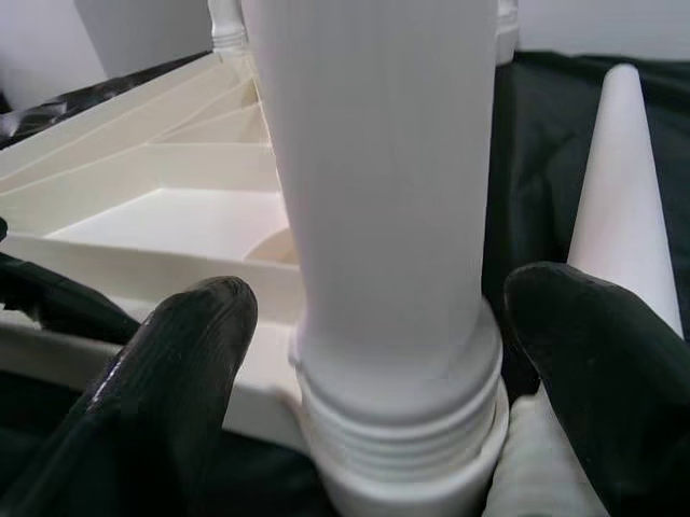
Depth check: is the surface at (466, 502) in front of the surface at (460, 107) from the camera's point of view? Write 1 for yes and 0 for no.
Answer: 0
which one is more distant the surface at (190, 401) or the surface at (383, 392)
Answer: The surface at (383, 392)
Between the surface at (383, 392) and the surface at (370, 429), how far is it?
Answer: 9 mm
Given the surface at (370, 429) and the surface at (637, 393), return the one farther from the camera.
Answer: The surface at (370, 429)
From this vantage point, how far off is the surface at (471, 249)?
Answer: 79 mm
